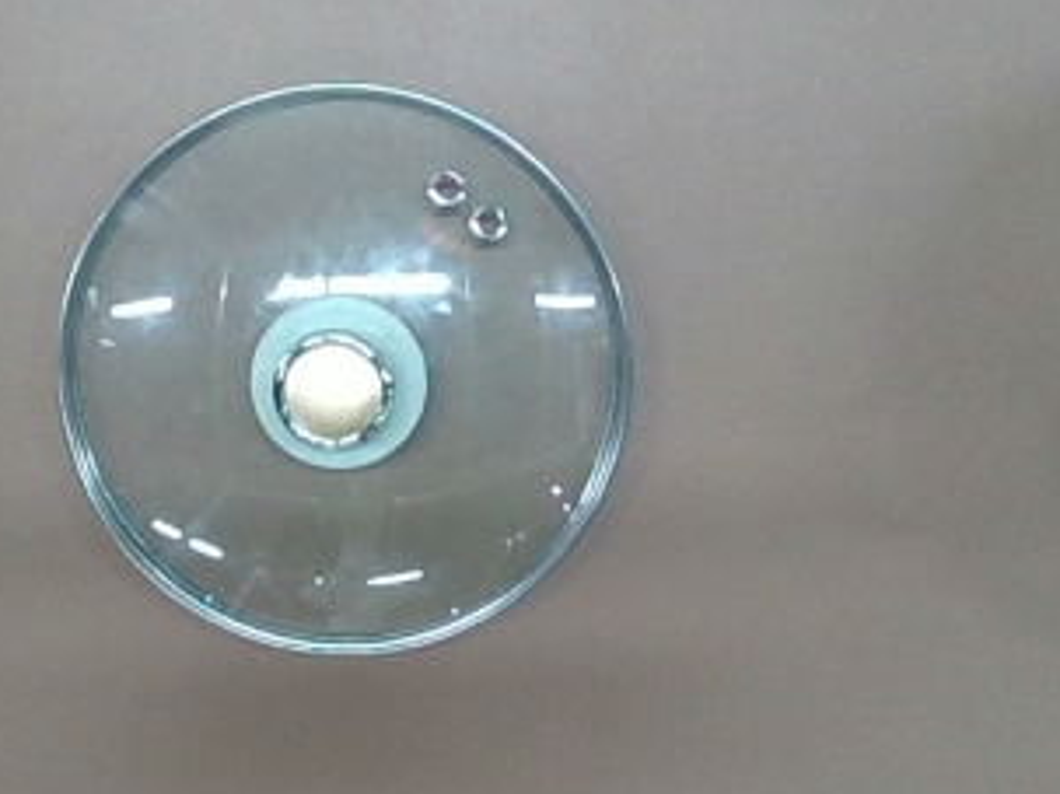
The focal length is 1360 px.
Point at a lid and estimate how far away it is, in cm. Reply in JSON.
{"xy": [348, 348], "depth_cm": 52.6}
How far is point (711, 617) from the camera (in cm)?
57.5
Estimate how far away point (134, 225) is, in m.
0.561
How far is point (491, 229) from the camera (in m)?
0.557
